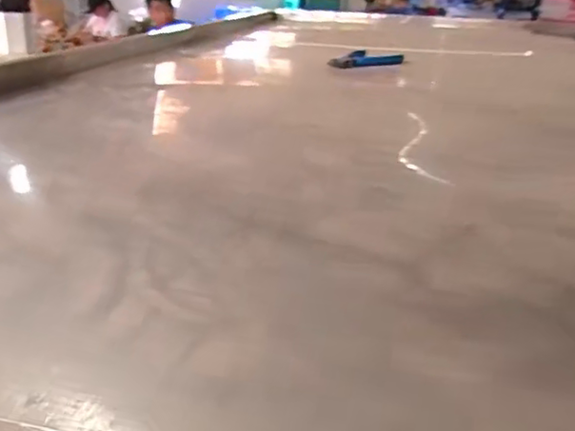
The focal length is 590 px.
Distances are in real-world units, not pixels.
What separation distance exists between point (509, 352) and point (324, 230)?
9.9 cm

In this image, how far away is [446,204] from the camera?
0.30 metres

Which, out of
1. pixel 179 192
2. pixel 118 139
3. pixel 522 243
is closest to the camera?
pixel 522 243

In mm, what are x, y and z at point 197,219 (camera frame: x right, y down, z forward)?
(-41, 2, 266)

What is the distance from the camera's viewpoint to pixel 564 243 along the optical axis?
10.31 inches

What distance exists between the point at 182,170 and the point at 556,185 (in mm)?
221

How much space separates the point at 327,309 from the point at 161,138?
0.23 meters

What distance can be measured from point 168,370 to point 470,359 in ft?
0.29

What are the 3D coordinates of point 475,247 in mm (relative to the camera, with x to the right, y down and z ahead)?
(77, 14, 251)

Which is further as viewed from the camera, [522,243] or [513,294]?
[522,243]

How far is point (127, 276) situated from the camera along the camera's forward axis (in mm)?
213

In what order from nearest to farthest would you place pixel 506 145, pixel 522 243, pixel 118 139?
pixel 522 243, pixel 118 139, pixel 506 145

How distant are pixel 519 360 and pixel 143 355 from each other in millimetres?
112

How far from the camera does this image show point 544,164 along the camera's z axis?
0.41 meters

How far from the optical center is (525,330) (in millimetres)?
196

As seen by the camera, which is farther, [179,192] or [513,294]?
[179,192]

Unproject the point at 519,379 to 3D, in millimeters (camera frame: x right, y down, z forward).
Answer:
(66, 47, 172)

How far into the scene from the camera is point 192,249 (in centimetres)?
23.7

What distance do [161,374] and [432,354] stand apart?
0.08m

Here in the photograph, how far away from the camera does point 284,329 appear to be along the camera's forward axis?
0.19 m

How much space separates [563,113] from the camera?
0.56 meters

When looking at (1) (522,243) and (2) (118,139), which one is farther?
(2) (118,139)

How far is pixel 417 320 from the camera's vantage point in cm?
19.7
